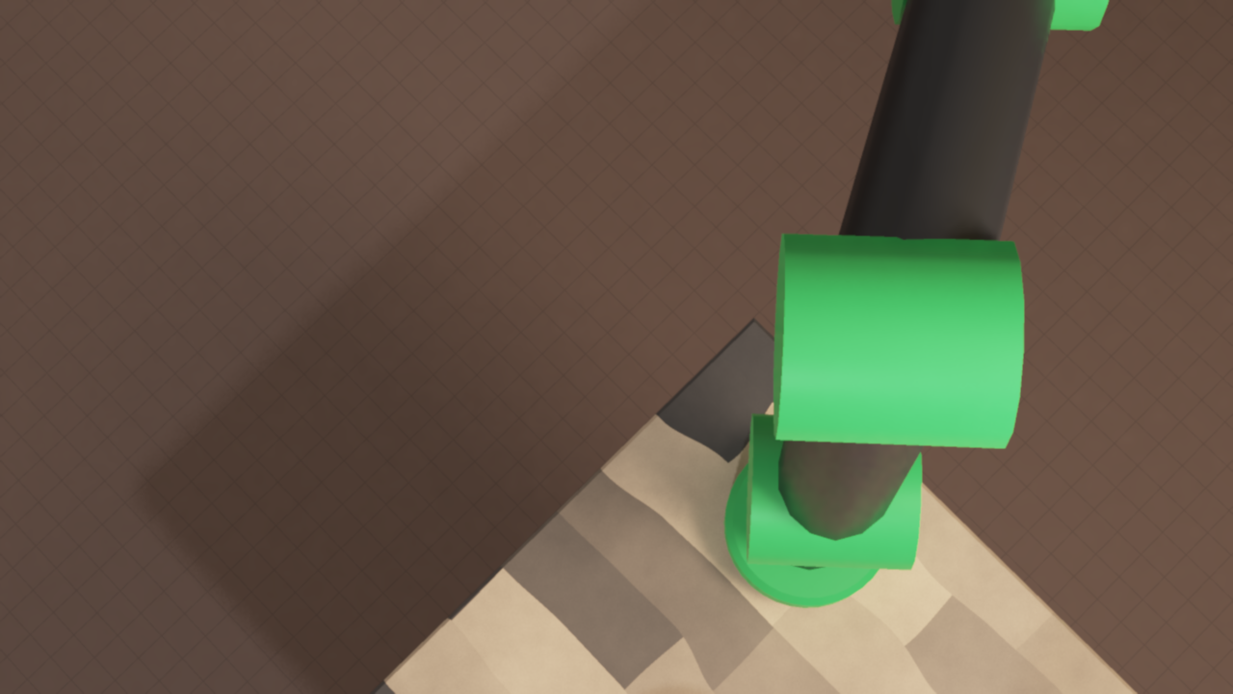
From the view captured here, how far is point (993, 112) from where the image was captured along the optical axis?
2.157 feet

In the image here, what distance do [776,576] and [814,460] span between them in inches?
11.97

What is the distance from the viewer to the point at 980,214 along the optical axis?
0.638 meters

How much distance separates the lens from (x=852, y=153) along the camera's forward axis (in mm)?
1812

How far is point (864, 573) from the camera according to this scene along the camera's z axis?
102.5cm

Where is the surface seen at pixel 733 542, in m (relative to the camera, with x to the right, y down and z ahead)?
(0.063, 0.105, 1.032)

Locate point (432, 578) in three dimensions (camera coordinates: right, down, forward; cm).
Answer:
(-16.8, 21.2, 175.4)

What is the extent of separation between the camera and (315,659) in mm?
1744

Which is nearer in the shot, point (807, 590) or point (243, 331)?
point (807, 590)

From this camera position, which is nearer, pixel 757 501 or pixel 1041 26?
pixel 1041 26

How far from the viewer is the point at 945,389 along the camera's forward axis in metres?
0.605

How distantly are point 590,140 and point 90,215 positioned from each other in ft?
1.582

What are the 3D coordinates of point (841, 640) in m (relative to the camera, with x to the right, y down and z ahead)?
(0.124, 0.161, 1.054)

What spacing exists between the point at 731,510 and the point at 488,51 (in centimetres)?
90.8

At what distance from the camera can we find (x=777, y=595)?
3.368ft

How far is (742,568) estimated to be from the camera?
3.382ft

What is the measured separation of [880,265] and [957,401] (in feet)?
0.162

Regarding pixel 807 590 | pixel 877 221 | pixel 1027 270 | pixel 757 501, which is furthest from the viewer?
pixel 1027 270

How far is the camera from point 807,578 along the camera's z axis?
1.025 meters

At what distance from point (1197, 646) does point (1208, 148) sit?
0.463 meters

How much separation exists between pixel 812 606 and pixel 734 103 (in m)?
0.868

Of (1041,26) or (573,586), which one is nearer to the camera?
(1041,26)

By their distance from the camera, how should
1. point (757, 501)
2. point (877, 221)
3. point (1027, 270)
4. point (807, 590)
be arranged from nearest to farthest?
point (877, 221) < point (757, 501) < point (807, 590) < point (1027, 270)
